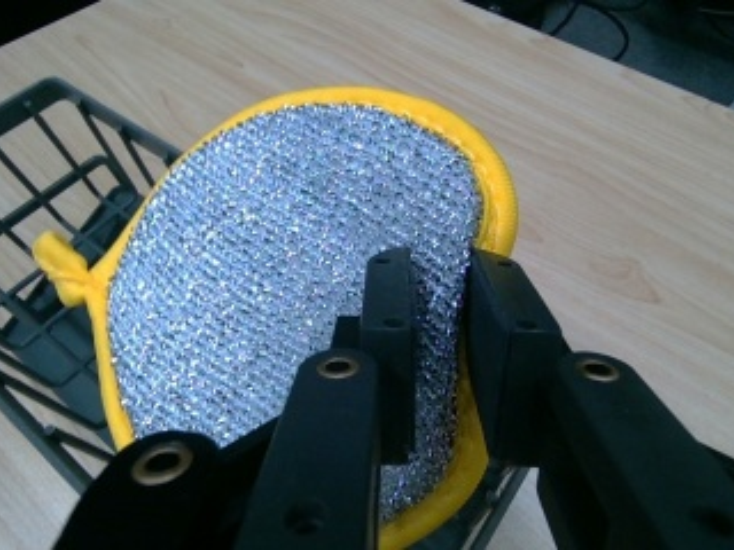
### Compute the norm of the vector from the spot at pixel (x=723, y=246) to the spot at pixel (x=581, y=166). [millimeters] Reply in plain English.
Looks like 90 millimeters.

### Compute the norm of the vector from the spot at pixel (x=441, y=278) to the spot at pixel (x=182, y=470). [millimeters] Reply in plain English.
Looks like 59 millimeters.

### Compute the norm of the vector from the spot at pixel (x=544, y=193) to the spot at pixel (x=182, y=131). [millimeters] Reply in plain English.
Looks like 239 millimeters.

